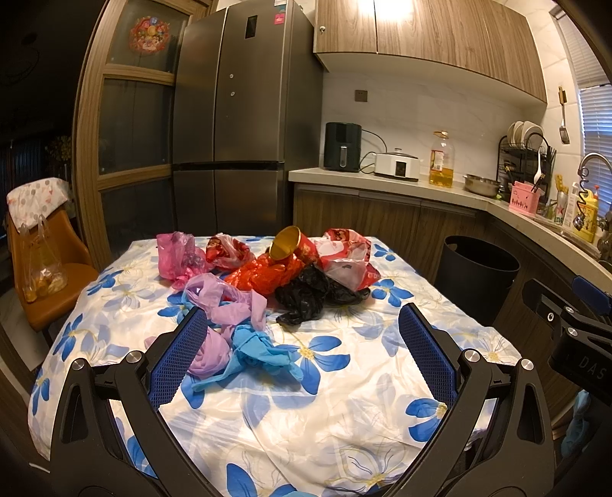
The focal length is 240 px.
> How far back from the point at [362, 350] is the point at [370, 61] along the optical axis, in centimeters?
75.1 cm
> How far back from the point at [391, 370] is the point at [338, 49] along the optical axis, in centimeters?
70.4 cm
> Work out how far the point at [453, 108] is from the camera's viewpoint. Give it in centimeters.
113.8 cm
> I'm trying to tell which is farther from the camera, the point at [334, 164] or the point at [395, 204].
the point at [334, 164]
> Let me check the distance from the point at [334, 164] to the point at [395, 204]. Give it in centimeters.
46.9 cm
